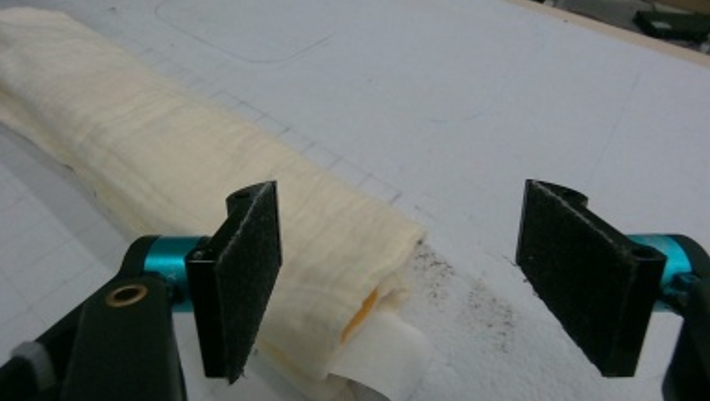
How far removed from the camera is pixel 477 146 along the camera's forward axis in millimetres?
230

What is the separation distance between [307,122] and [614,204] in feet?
0.565

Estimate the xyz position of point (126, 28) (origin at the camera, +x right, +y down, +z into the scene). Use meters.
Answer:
(-0.175, -0.132, 0.305)

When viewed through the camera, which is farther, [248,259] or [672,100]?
[672,100]

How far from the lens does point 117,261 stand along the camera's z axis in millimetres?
172

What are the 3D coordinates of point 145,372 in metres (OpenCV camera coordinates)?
(-0.024, 0.020, 0.046)

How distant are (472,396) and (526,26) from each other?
30.6 centimetres

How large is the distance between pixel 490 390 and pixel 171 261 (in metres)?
0.124

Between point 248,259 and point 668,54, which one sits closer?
point 248,259

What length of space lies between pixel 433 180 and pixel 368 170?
0.113 ft

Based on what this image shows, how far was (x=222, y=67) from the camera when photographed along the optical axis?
0.273 meters

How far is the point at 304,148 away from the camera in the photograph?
8.77 inches

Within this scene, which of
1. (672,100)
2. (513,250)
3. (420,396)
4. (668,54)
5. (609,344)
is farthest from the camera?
(668,54)

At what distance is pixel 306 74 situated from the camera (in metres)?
0.272

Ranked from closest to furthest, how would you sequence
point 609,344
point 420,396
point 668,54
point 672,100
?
point 609,344, point 420,396, point 672,100, point 668,54

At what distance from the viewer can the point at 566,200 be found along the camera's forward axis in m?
0.086

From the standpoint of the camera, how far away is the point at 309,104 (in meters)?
0.250

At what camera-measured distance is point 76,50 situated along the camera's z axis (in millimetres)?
223

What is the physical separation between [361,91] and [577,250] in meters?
0.203

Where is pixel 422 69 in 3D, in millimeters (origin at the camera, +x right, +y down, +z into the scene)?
(48, -93, 282)

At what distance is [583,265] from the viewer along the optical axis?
78mm

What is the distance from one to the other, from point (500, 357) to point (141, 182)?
0.160 m

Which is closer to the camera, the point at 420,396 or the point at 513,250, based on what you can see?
the point at 420,396
